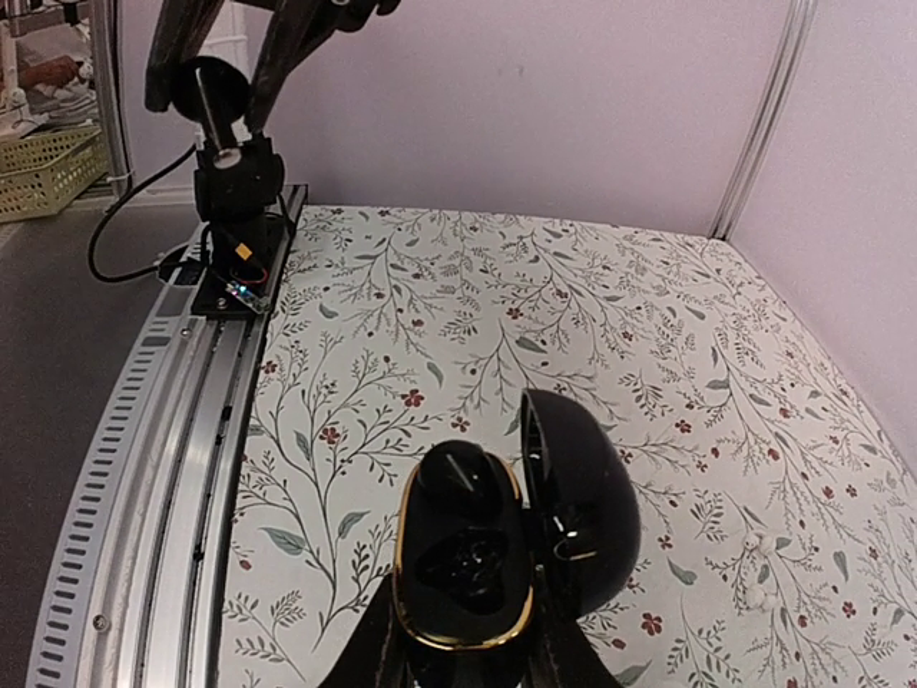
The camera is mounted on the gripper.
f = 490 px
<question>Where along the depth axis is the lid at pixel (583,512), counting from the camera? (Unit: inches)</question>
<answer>3 inches</answer>
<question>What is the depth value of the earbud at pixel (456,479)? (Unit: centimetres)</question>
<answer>9 centimetres</answer>
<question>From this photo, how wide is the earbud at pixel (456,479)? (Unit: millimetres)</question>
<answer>16 millimetres</answer>
